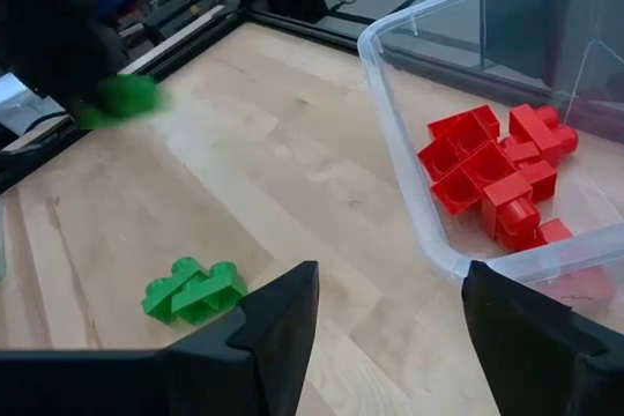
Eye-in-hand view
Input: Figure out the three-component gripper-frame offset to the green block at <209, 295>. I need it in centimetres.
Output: left by 14.9 centimetres / down by 14.0 centimetres / forward by 20.0 centimetres
